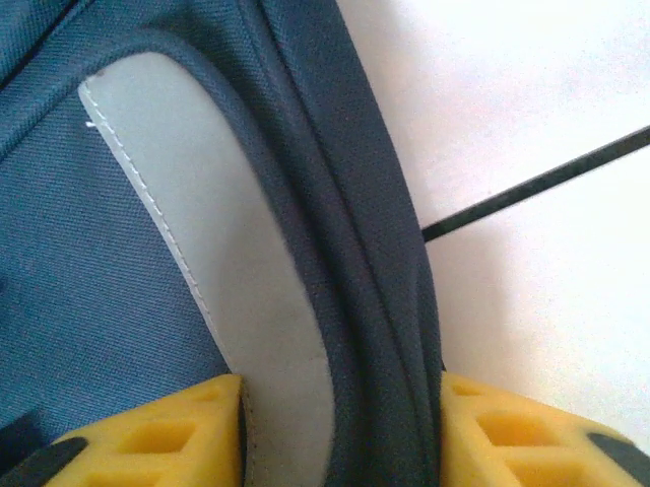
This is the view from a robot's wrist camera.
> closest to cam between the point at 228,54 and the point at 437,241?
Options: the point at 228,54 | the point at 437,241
the point at 228,54
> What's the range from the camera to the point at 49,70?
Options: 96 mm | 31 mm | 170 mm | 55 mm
96 mm
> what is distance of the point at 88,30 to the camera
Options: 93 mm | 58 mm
93 mm
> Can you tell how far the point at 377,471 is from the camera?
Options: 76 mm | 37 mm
76 mm
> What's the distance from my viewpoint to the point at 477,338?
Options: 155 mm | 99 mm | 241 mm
99 mm
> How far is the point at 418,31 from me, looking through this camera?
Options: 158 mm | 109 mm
109 mm
